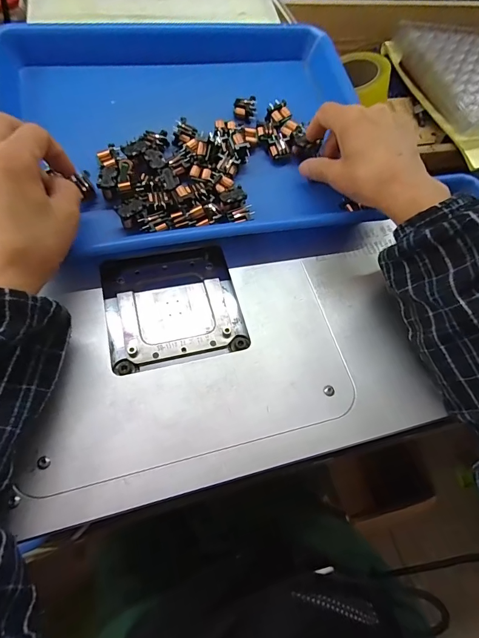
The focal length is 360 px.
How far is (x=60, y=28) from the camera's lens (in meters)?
0.336

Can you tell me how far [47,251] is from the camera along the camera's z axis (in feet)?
0.712

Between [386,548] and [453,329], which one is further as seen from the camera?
[386,548]

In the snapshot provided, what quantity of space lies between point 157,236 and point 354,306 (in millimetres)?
163

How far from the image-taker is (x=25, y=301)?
188 mm

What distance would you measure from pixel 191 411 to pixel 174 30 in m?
0.395

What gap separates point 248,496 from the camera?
320 millimetres

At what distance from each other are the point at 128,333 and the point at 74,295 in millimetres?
48

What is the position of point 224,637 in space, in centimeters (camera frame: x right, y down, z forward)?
(-1.1, 23.4, 26.1)

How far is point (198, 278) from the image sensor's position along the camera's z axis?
0.288 metres

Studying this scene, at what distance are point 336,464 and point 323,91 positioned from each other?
724 mm

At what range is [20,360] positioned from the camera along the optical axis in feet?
0.653

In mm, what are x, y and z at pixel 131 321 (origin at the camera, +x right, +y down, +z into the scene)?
(-80, 2, 264)

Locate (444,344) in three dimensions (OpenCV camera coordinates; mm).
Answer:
(136, 17, 237)

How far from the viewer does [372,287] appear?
288 millimetres

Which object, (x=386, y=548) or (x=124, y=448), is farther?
(x=386, y=548)

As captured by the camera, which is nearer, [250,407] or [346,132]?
[250,407]

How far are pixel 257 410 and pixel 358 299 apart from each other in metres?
0.120

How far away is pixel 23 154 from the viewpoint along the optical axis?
0.206 meters

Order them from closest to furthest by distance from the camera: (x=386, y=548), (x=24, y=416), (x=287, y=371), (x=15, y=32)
1. (x=24, y=416)
2. (x=287, y=371)
3. (x=15, y=32)
4. (x=386, y=548)

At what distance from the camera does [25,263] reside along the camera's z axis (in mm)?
204

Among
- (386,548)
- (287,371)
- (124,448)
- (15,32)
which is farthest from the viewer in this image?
(386,548)

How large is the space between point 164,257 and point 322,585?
298 millimetres
